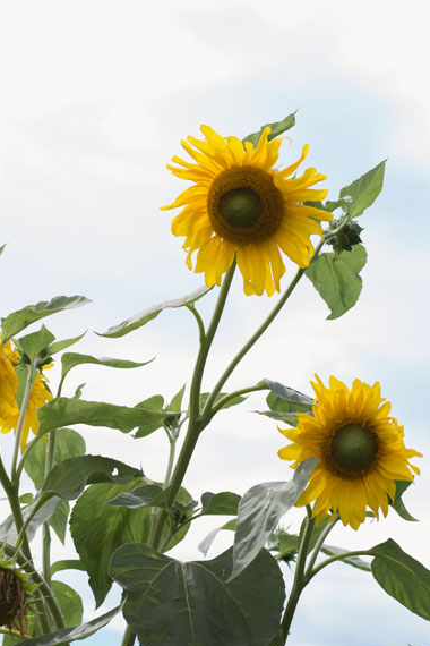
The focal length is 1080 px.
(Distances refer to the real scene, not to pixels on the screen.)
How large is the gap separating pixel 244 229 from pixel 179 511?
0.30 metres

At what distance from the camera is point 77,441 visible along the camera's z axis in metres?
1.48

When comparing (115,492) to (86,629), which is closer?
(86,629)

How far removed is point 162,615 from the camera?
96cm

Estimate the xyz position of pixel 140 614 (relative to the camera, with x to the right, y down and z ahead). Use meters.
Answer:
(-0.06, 0.25, 0.95)

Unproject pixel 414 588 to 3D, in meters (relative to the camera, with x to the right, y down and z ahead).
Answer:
(0.20, 0.27, 1.11)

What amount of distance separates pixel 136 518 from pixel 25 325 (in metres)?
0.25

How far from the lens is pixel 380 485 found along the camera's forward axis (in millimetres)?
1065

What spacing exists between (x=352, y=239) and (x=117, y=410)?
31 cm

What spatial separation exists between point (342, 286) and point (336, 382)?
0.21 metres

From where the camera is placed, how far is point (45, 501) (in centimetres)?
113

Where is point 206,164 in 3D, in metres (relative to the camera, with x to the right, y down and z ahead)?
(-0.01, -0.17, 1.13)

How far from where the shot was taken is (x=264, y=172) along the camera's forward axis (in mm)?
1111

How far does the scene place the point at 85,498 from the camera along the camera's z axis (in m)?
1.17

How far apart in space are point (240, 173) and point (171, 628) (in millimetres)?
457

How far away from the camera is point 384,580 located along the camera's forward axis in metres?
1.13

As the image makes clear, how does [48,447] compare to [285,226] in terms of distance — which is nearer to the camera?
[285,226]

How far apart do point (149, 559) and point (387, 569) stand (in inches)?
10.5

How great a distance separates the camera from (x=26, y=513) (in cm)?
121

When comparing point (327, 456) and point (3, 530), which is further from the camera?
point (3, 530)

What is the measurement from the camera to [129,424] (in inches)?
47.3
